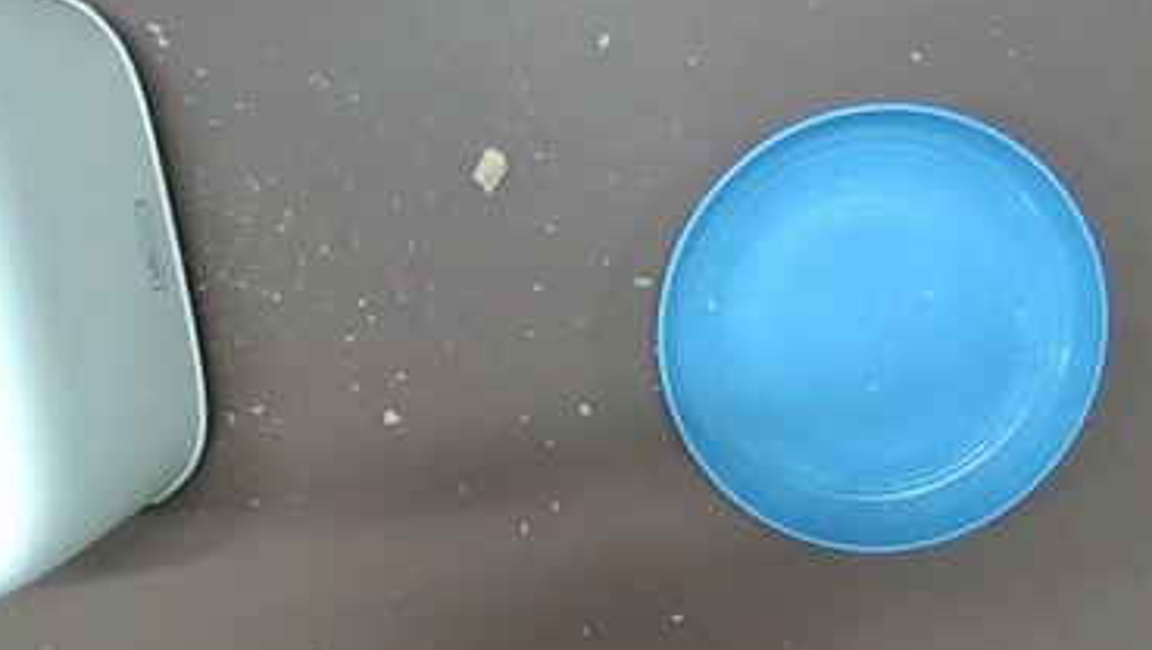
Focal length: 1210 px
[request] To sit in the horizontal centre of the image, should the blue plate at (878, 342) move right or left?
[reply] Left.
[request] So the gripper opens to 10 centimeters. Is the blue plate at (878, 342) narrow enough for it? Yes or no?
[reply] No.
